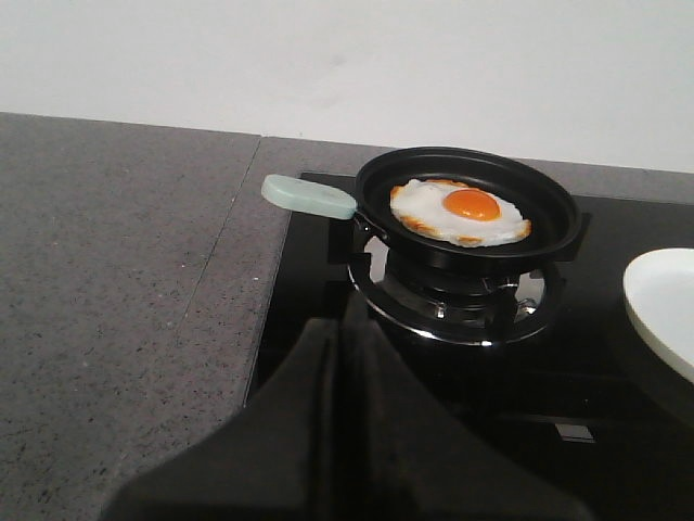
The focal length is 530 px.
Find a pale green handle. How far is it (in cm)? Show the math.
Location: (308, 197)
Opposite edges: (261, 188), (357, 207)
Span in pixels = sqrt((357 - 261)^2 + (207 - 188)^2) = 98 px
Physical span ≈ 6.4 cm
Depth = focal length * physical span / span in pixels = 530 * 6.4 / 98 = 34.6 cm
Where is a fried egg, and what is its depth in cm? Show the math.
Location: (459, 212)
Opposite edges: (390, 195), (528, 232)
Span in pixels = sqrt((528 - 390)^2 + (232 - 195)^2) = 143 px
Physical span ≈ 10.7 cm
Depth = focal length * physical span / span in pixels = 530 * 10.7 / 143 = 39.7 cm
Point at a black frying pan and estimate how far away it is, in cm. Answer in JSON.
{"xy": [542, 201], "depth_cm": 44.1}
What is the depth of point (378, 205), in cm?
41.1
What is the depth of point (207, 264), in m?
0.454
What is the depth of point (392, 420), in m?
0.077
